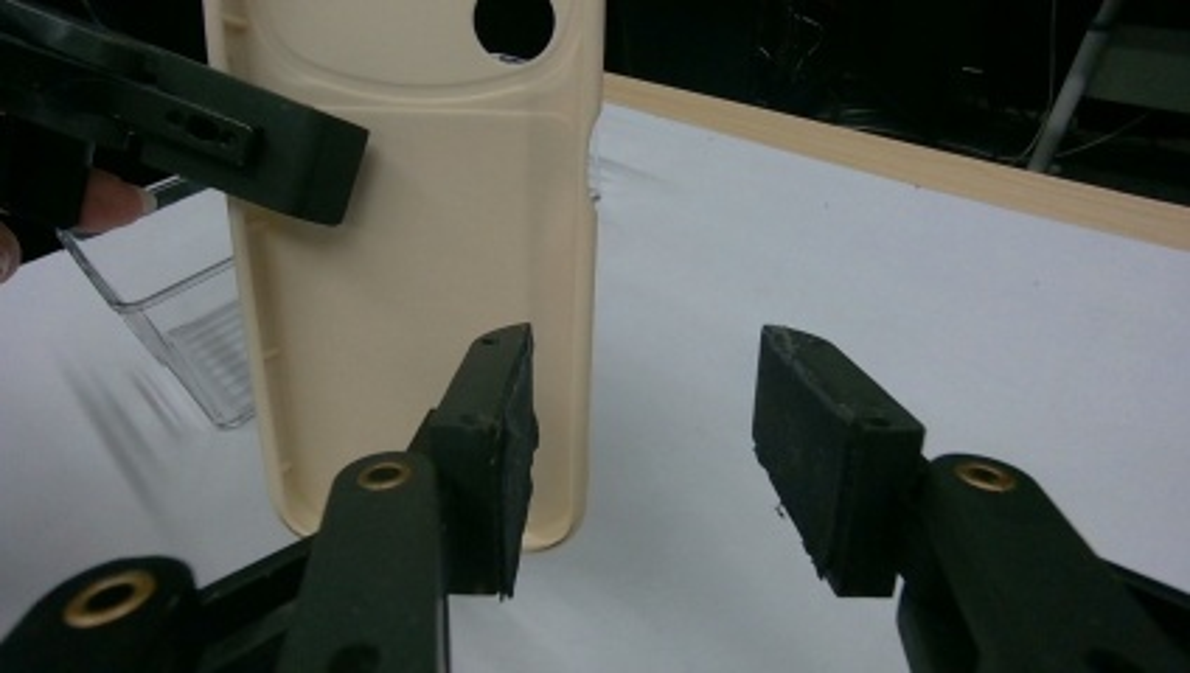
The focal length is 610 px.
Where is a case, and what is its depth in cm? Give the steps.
Position in the image: (456, 259)
Edge pixels: (239, 274), (590, 274)
Apparent span = 590 − 239 = 351 px
Physical span ≈ 8.1 cm
Depth = focal length × physical span ÷ apparent span = 610 × 8.1 ÷ 351 = 14.1 cm
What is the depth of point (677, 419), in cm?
25.1
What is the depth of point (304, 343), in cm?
14.8
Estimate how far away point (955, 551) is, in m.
0.057
